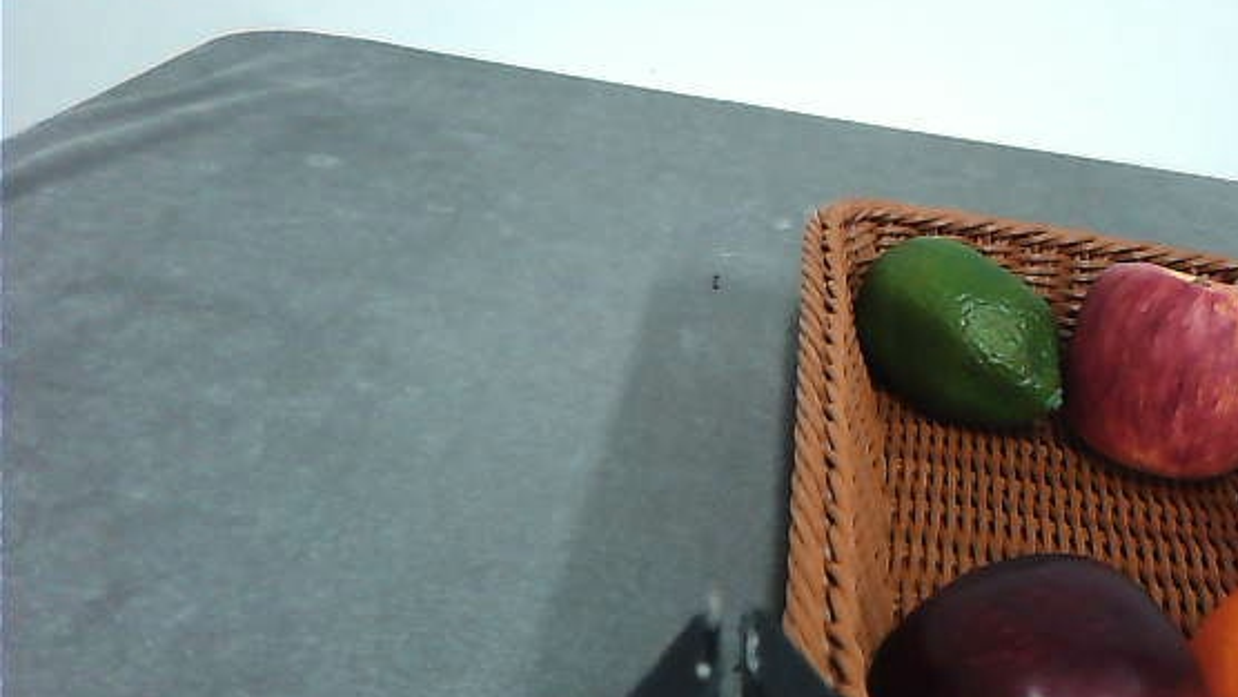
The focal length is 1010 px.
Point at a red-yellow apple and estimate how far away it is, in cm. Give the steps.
Pixel: (1181, 357)
Endpoints: (1156, 472), (1197, 278)
Size in pixels = sqrt((1197 - 1156)^2 + (472 - 278)^2) = 198 px
True size ≈ 6.5 cm
Depth = focal length * true size / size in pixels = 1010 * 6.5 / 198 = 33.2 cm
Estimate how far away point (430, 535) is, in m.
0.303
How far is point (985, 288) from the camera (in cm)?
35.5
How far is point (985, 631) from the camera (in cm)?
20.7
